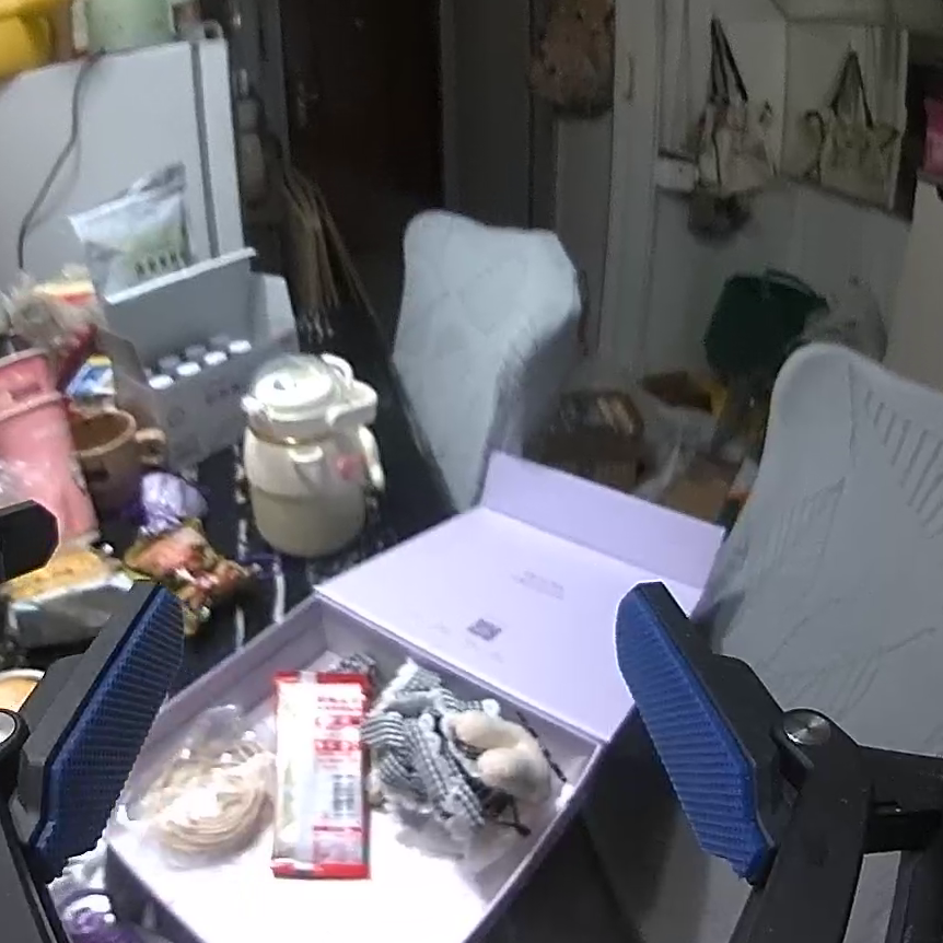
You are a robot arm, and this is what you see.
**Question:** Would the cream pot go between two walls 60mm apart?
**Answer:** No.

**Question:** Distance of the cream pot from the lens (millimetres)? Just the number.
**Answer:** 514

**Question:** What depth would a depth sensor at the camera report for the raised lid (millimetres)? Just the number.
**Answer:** 540

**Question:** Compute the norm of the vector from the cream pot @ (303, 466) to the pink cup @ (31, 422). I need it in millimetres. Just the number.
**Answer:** 244

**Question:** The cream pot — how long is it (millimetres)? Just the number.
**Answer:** 174

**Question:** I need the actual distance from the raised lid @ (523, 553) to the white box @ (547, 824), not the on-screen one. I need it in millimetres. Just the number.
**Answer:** 266

